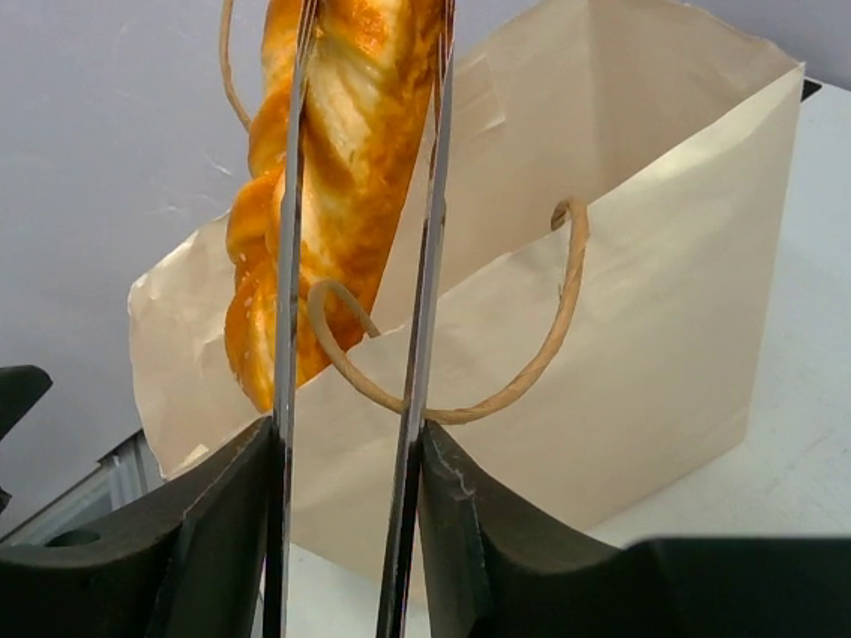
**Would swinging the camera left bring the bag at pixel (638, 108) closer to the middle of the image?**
no

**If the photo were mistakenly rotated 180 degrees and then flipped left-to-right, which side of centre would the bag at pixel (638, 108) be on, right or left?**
right

